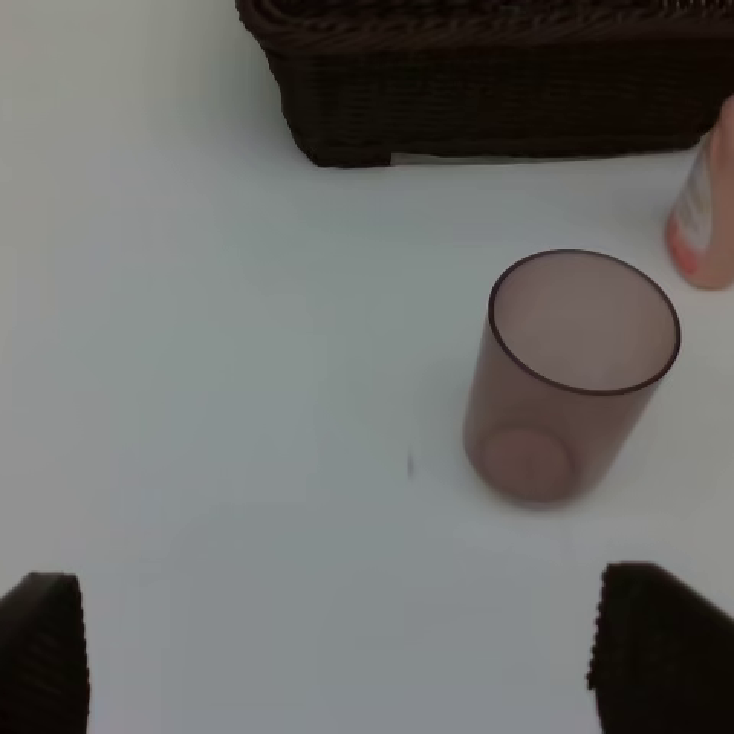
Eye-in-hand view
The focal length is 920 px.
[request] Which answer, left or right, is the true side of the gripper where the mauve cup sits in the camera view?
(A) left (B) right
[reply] B
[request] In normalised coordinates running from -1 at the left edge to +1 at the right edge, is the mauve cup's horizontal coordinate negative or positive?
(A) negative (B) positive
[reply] B
